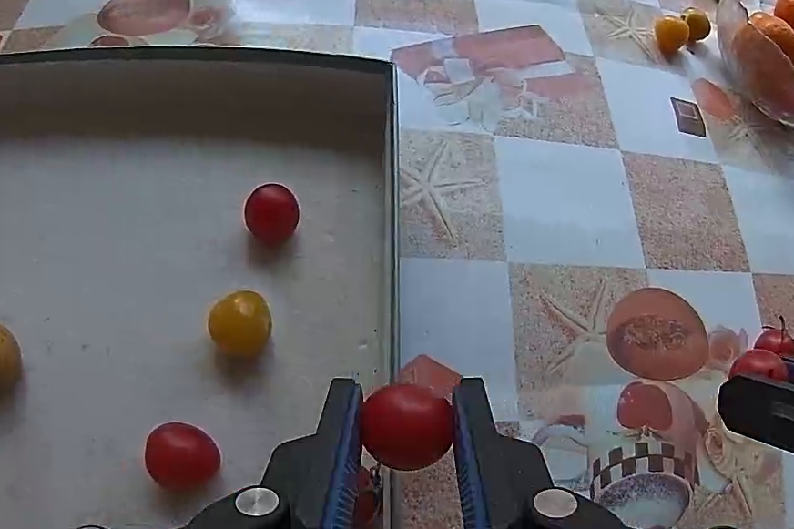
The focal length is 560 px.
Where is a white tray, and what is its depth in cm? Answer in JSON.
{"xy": [112, 139], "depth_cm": 21.8}
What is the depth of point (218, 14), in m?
0.263
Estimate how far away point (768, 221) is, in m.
0.259
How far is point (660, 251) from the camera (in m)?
0.239
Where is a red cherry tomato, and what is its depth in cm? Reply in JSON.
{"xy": [405, 426], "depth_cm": 11.0}
